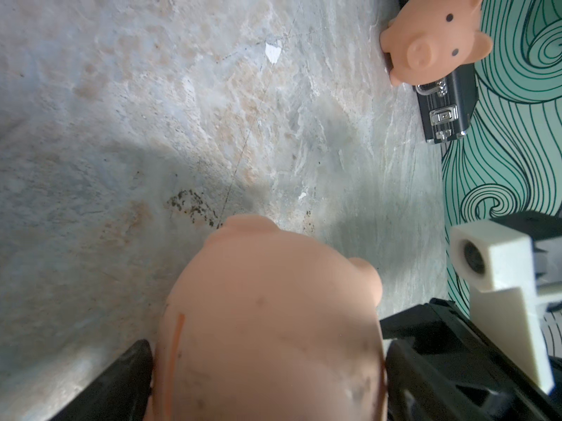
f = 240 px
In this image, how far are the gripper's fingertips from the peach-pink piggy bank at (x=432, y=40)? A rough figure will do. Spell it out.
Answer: thirty-eight centimetres
